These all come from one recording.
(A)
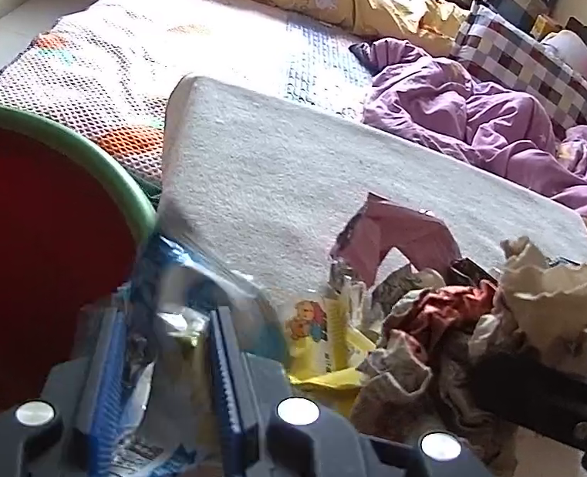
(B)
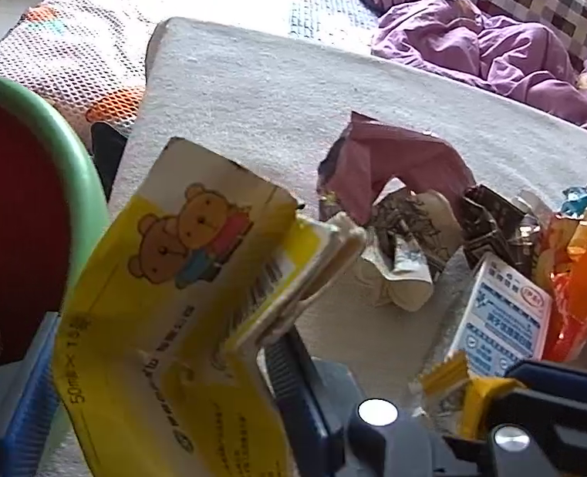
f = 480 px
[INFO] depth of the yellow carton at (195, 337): 99 mm.
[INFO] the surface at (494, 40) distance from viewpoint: 1168 mm.
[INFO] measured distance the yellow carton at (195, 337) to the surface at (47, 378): 34 mm.
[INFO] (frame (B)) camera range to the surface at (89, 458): 81 mm.
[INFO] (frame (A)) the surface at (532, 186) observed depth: 1013 mm.
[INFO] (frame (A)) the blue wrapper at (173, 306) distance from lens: 118 mm.
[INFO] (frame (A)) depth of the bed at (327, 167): 407 mm.
